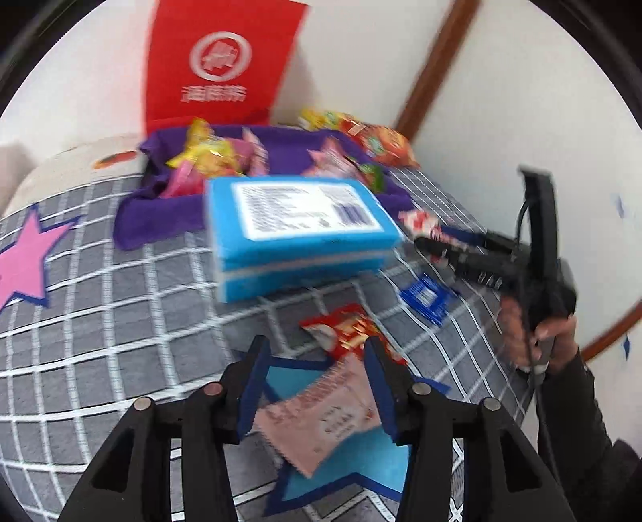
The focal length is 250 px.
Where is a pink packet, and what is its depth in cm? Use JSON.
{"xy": [304, 427], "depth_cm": 12.8}
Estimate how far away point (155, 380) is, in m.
0.124
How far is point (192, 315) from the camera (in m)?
0.162
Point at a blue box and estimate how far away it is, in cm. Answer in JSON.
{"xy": [279, 233], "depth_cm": 16.0}
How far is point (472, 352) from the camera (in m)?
0.215
